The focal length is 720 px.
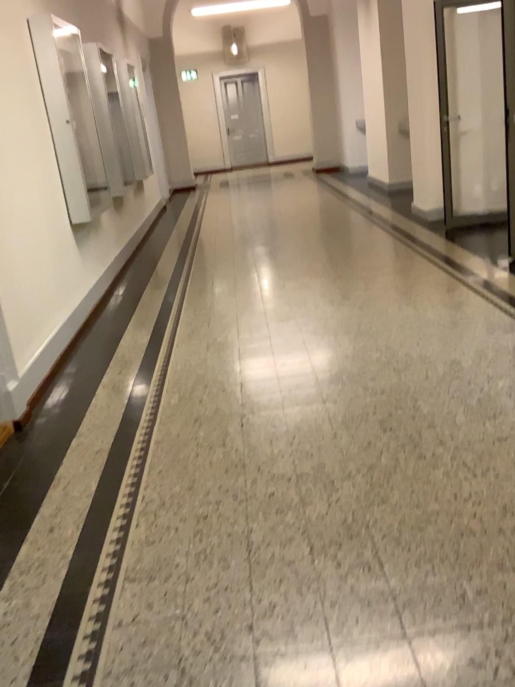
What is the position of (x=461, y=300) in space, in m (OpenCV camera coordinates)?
(1.32, -0.28, 4.70)

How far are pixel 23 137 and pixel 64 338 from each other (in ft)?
4.33

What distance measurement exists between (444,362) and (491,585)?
182 centimetres

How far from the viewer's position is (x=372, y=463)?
9.26 ft

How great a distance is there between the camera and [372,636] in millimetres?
1927

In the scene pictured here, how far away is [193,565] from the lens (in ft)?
7.63

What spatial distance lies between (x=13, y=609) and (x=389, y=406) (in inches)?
71.4

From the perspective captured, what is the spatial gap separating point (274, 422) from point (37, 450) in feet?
3.61

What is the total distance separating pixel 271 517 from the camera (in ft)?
8.33

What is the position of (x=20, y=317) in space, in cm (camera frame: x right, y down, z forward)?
(-137, -15, 418)

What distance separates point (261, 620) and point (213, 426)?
1.39m

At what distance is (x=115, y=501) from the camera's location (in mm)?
2804

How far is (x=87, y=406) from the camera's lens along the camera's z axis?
3.80 meters

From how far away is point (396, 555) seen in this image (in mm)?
2245

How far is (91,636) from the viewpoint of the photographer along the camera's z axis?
81.4 inches

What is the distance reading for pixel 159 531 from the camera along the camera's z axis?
2.55m

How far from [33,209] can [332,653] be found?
3.62 metres

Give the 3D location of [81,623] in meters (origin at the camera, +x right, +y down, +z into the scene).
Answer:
(-0.51, 0.82, 2.13)
